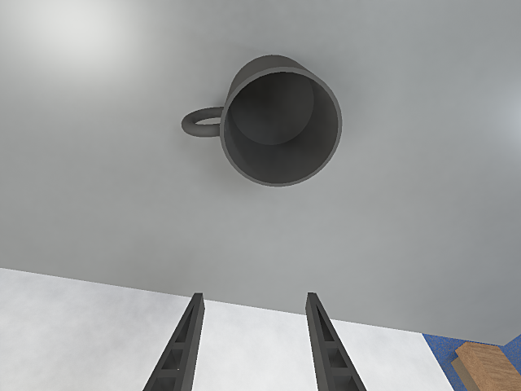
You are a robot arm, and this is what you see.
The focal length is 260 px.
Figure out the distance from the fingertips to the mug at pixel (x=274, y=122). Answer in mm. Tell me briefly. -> roughly 199 millimeters
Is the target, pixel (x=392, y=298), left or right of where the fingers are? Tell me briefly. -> From what I can see, right.
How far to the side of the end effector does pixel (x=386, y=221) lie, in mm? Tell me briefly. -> 179 millimeters right, more or less.
